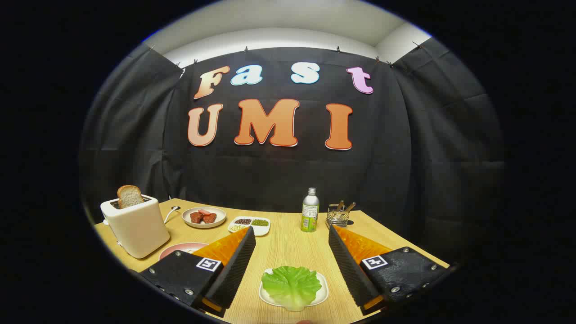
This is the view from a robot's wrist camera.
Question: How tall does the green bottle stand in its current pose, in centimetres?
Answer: 19.1 cm.

